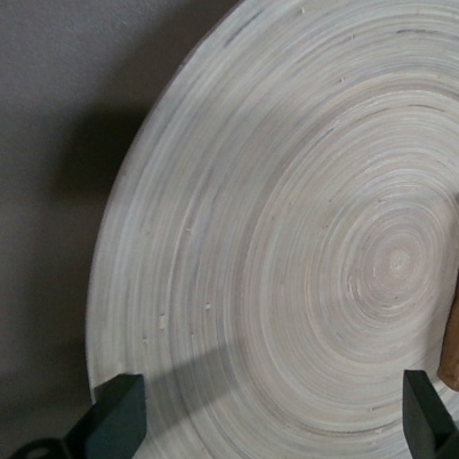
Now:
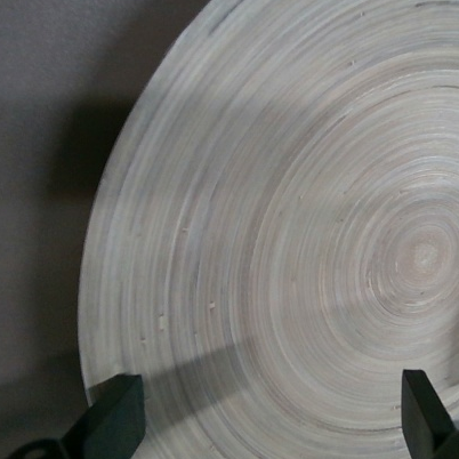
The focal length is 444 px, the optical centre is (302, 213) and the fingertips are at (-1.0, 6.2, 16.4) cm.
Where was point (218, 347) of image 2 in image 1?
[212, 348]
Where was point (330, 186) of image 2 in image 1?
[317, 194]
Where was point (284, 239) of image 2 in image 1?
[275, 243]
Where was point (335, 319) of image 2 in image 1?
[318, 321]
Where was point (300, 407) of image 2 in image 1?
[285, 409]
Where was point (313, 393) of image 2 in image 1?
[298, 393]
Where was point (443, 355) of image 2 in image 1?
[415, 357]
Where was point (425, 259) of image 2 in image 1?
[399, 265]
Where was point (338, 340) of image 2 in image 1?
[320, 343]
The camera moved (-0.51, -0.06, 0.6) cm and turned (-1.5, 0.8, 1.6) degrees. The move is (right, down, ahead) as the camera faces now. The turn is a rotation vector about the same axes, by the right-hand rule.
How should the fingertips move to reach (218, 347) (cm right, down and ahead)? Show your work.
Match in image 1: (212, 348)
Lens distortion: small
Without the rotation = (212, 348) rotated by (1.5, -0.8, -1.6) degrees = (210, 338)
Disparity in y = 338 − 347 = -9 px, too small to triangulate
Depth ≈ 16.5 cm
Right of the camera = (x − centre x) × depth / focal length = (218 − 302) × 16.5 / 444 = -3.1 cm
Down from the camera = (y − centre y) × depth / focal length = (347 − 213) × 16.5 / 444 = 5.0 cm
Offset = (right, down, depth) − fingertips = (-3.1, 5.0, 16.5) − (-1.0, 6.2, 16.4) = (-2.1, -1.2, 0.1) cm
Would the fingertips close on that exact spot? maybe
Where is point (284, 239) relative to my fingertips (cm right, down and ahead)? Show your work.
Match in image 1: (275, 243)
Lens distortion: small, but the parallax is too slight for a reliable depth
Depth ≈ 17.0 cm
Right of the camera = (x − centre x) × depth / focal length = (284 − 302) × 17.0 / 444 = -0.7 cm
Down from the camera = (y − centre y) × depth / focal length = (239 − 213) × 17.0 / 444 = 1.0 cm
Offset = (right, down, depth) − fingertips = (-0.7, 1.0, 17.0) − (-1.0, 6.2, 16.4) = (0.3, -5.2, 0.6) cm
Would the fingertips close on that exact spot? no
